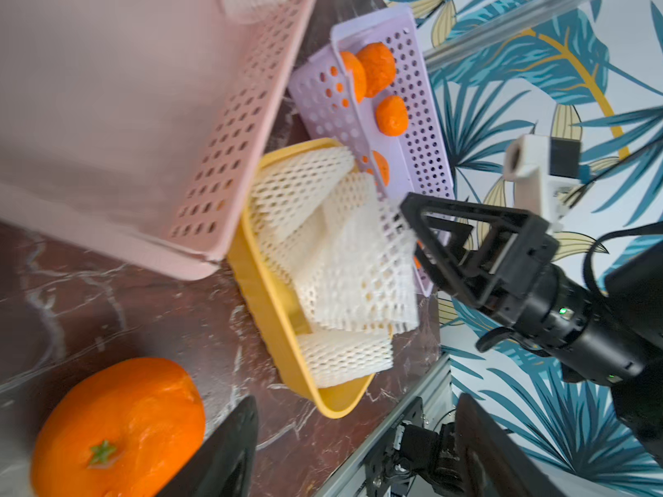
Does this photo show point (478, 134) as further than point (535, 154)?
Yes

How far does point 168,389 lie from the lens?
174mm

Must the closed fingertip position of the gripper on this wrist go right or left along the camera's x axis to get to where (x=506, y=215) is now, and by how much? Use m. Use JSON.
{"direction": "right", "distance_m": 0.104}

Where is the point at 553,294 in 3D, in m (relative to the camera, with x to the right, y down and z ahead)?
(0.164, 0.032, 0.190)

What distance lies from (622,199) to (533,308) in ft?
1.743

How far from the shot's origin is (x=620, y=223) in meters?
0.493

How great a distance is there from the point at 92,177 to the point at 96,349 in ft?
0.337

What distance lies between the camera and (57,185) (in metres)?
0.181

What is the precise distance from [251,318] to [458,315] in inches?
23.69

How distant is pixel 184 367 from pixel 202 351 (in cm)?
1.5

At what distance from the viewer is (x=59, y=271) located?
182 millimetres

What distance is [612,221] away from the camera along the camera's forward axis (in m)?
0.501

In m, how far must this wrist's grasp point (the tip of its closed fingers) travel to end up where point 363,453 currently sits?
0.387

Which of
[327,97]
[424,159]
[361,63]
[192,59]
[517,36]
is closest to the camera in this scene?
[192,59]

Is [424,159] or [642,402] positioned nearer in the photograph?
[642,402]

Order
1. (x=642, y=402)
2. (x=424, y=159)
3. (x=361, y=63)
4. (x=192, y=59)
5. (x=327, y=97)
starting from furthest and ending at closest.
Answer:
(x=424, y=159), (x=361, y=63), (x=327, y=97), (x=192, y=59), (x=642, y=402)

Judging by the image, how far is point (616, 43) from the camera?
49.5cm

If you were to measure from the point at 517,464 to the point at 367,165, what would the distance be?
0.964 feet

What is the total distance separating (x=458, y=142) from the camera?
0.694m

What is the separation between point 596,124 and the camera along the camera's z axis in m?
0.516

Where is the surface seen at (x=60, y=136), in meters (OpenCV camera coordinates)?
(-0.161, -0.063, 0.183)

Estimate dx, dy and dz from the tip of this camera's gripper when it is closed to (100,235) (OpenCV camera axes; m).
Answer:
(-0.107, -0.055, 0.034)

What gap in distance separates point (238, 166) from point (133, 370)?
131mm

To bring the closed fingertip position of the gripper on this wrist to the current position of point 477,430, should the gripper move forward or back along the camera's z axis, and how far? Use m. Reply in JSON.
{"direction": "back", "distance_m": 0.021}

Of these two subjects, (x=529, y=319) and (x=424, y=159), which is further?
(x=424, y=159)

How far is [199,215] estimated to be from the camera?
0.195 meters

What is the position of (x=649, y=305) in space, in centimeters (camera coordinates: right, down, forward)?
(20.2, 3.4, 15.8)
